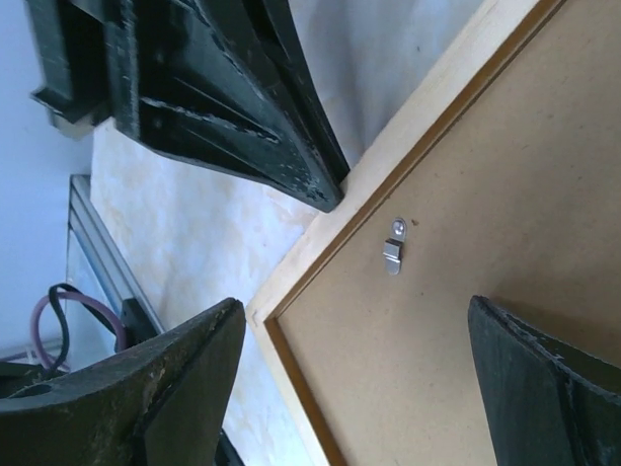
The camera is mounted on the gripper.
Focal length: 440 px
<question>Is the board at (598, 183) located at the right of the gripper, in this picture? Reply YES or NO.</question>
<answer>YES.</answer>
<question>From the tips of the fingers, how far forward along the approach axis is the rail at (385, 163), in inches?</question>
<answer>1.9</answer>
<question>The small metal clip at (394, 246) sideways from the fingers: how far, in inches?</question>
<answer>right: 0.6</answer>
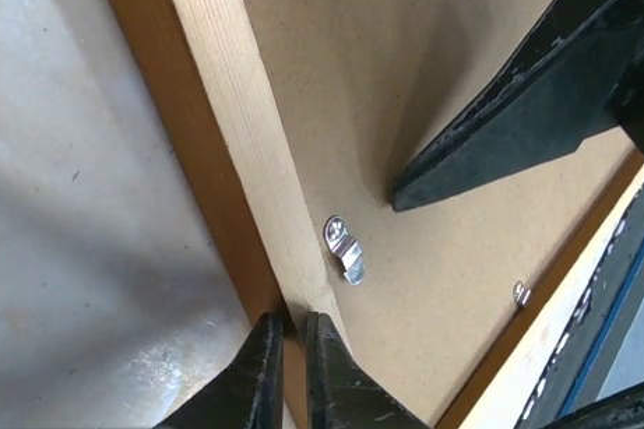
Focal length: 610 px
<question>Is the board at (362, 42) located at the right of the gripper, in this picture? Reply YES or NO.</question>
<answer>YES.</answer>
<question>From the tips of the fingers, how far forward along the approach axis is the board at (362, 42), in inches?</question>
<answer>2.2</answer>
